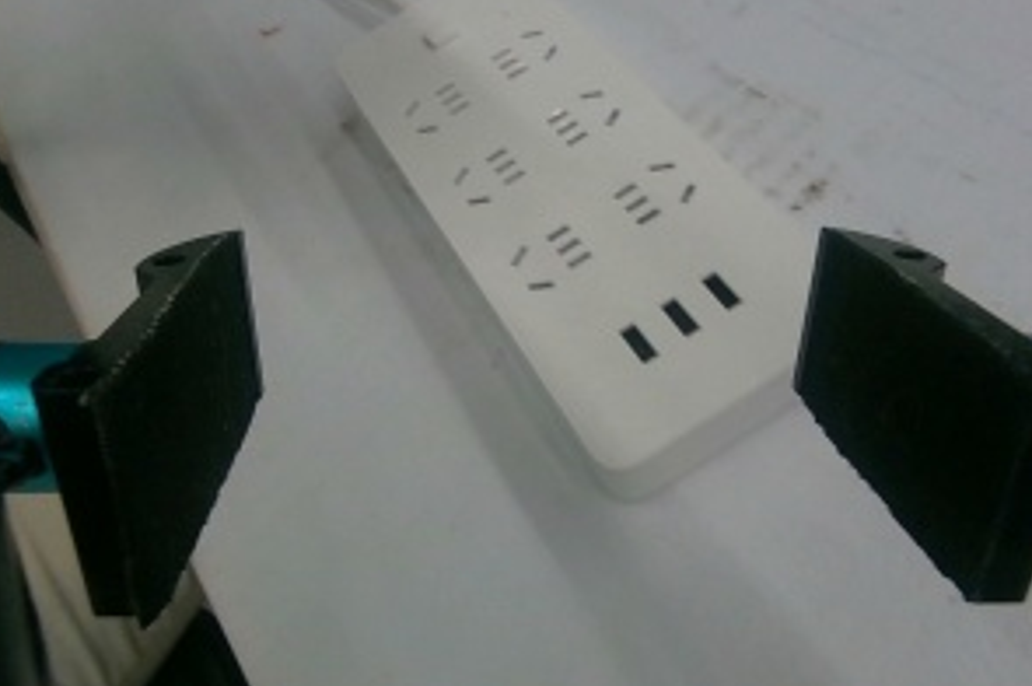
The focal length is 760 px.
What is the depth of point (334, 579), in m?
0.238
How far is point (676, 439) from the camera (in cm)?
19.8
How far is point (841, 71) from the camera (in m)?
0.275
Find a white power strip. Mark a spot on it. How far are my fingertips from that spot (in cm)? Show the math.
Where the fingertips would meet: at (527, 362), depth ≈ 11.2 cm
White power strip: at (631, 257), depth ≈ 22.8 cm
Ahead = object depth − fingertip depth = 22.8 − 11.2 = 11.6 cm
Right of the fingertips ≈ 4.0 cm
Down from the fingertips ≈ -2.5 cm
Total distance = √(ahead² + right² + down²) = √(11.6² + 4.0² + (-2.5)²) = 12.5 cm
